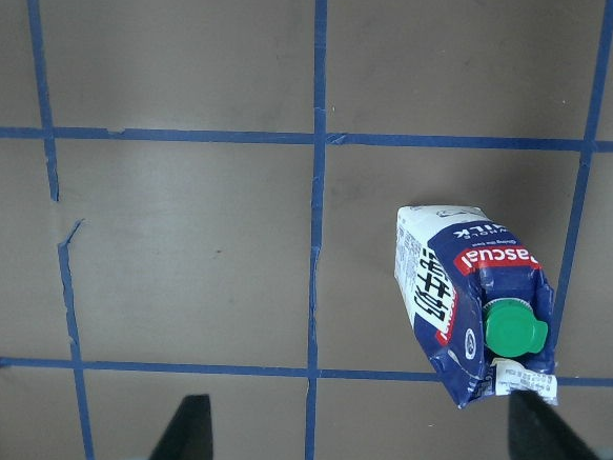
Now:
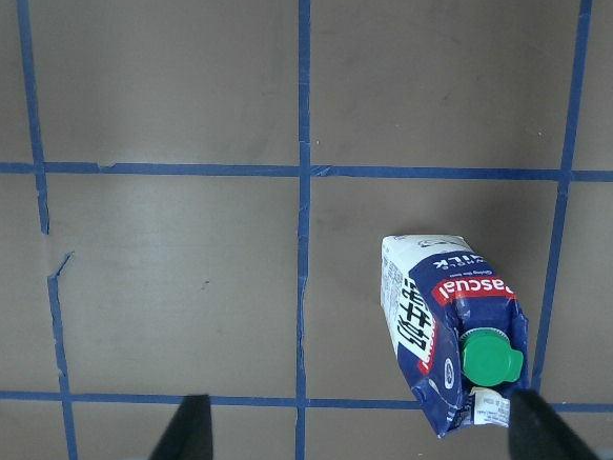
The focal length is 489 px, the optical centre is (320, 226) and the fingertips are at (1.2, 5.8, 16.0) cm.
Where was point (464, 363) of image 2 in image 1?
[486, 334]
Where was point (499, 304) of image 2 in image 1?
[524, 274]
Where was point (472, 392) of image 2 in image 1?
[493, 363]
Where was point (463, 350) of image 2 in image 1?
[486, 320]
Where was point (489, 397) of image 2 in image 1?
[511, 368]
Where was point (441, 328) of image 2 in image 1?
[462, 298]
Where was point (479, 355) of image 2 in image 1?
[503, 325]
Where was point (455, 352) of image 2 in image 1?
[478, 322]
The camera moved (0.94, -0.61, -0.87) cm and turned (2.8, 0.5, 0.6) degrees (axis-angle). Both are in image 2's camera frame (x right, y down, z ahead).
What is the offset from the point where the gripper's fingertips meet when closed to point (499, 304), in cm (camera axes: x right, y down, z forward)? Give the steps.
Match in image 1: (524, 274)
Lens distortion: small
With the camera's turn undone = (524, 274) rotated by (-2.8, -0.5, -0.6) degrees = (521, 296)
Parallax in x = 521 - 499 = 22 px
Pixels from centre = 521 - 320 = 201 px
Depth = (focal length · move right - pixels from centre · move ahead) / parallax = (489 · 0.94 - 201 · (-0.87)) / 22 = (459.66 - (-174.87)) / 22 = 634.53 / 22 = 28.8 cm
Right of the camera = (x - centre x) · depth / focal length = (499 - 320) · 28.8 / 489 = 10.5 cm
Down from the camera = (y - centre y) · depth / focal length = (304 - 226) · 28.8 / 489 = 4.6 cm
From the fingertips = (right, down, depth) - fingertips = (10.5, 4.6, 28.8) - (1.2, 5.8, 16.0) = (9.3, -1.2, 12.8) cm
Between the fingers? no
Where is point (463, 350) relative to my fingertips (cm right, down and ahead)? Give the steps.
Match in image 1: (486, 320)
Lens distortion: small
With the camera's turn undone = (486, 320) rotated by (-2.8, -0.5, -0.6) degrees = (484, 343)
Parallax in x = 484 - 463 = 21 px
Pixels from centre = 484 - 320 = 164 px
Depth = (focal length · move right - pixels from centre · move ahead) / parallax = (489 · 0.94 - 164 · (-0.87)) / 21 = (459.66 - (-142.68)) / 21 = 602.34 / 21 = 28.7 cm
Right of the camera = (x - centre x) · depth / focal length = (463 - 320) · 28.7 / 489 = 8.4 cm
Down from the camera = (y - centre y) · depth / focal length = (350 - 226) · 28.7 / 489 = 7.3 cm
From the fingertips = (right, down, depth) - fingertips = (8.4, 7.3, 28.7) - (1.2, 5.8, 16.0) = (7.2, 1.5, 12.7) cm
Between the fingers? no
